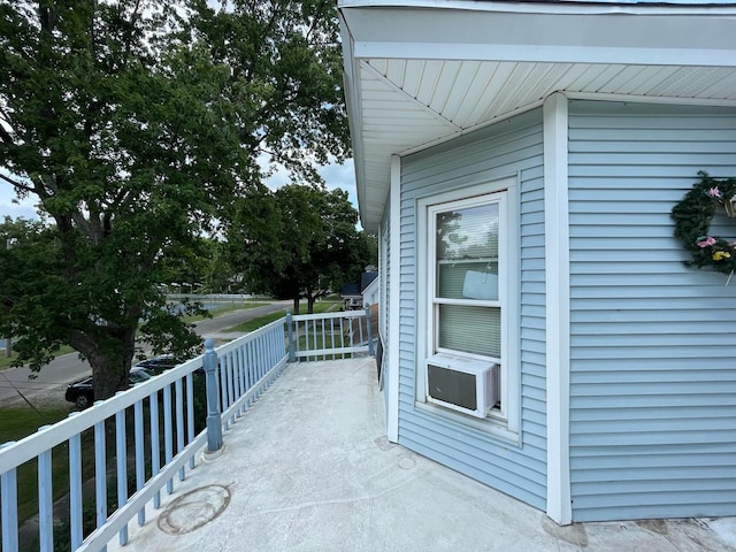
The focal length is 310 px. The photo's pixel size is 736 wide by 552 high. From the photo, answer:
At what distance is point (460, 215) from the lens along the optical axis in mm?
2418

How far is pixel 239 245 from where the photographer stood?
8.07m

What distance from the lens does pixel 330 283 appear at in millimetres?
16812

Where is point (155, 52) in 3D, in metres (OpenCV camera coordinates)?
(-4.85, -5.11, 7.15)

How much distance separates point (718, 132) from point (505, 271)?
57.6 inches

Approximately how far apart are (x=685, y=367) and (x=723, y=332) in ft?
0.99

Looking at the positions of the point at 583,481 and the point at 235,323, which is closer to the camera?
the point at 583,481

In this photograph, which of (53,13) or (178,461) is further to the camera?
(53,13)

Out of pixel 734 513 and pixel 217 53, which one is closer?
pixel 734 513

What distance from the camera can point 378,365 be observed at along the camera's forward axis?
15.3 ft

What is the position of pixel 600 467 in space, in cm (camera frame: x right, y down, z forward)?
(137, 112, 184)

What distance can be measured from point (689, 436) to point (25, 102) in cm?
875

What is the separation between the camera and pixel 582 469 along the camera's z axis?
6.01ft

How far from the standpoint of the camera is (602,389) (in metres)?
1.84

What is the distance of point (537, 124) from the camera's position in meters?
1.94

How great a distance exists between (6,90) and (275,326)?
5878mm

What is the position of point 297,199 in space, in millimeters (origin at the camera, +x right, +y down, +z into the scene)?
(-2070, -2238, 9156)

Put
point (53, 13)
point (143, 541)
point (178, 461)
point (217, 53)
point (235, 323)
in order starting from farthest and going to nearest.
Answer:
point (235, 323)
point (217, 53)
point (53, 13)
point (178, 461)
point (143, 541)

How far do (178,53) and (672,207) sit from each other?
6944mm

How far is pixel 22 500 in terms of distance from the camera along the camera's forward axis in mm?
4879

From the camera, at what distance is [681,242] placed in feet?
6.06

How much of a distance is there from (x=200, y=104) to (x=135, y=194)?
200cm

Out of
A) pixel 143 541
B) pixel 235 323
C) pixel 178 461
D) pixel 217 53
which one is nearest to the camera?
pixel 143 541
